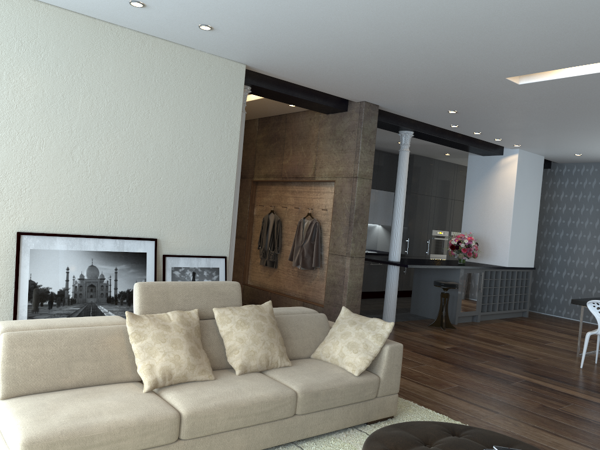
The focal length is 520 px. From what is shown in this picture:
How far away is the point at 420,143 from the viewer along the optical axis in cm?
936

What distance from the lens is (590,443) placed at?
3.81 m

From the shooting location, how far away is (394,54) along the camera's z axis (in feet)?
15.3

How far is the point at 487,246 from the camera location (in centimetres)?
935

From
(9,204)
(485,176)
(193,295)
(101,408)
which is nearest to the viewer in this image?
(101,408)

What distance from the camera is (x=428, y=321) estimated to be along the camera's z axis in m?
8.23

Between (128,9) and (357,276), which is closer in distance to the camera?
(128,9)

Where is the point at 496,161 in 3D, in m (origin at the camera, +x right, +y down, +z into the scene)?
(3.52, -1.14, 9.31)

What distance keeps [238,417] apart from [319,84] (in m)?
4.05

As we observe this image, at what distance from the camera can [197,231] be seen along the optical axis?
5.19 meters

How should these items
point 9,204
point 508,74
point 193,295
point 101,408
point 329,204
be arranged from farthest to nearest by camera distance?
point 329,204 > point 508,74 > point 9,204 > point 193,295 > point 101,408

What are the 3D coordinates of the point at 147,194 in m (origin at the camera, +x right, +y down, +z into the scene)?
(-1.42, -0.28, 4.84)

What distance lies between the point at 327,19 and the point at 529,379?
4.10 metres

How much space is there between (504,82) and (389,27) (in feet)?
5.95

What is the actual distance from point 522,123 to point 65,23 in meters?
5.66

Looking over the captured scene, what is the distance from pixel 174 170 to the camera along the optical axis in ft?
16.4

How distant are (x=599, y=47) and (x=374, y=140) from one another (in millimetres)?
2981

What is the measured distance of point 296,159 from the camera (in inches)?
297

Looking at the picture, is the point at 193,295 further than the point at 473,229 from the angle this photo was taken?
No

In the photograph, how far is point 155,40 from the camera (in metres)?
4.79

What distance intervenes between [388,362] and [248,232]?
496cm

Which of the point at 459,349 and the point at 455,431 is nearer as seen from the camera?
the point at 455,431

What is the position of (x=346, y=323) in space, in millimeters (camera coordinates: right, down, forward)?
(359, 755, 4000)
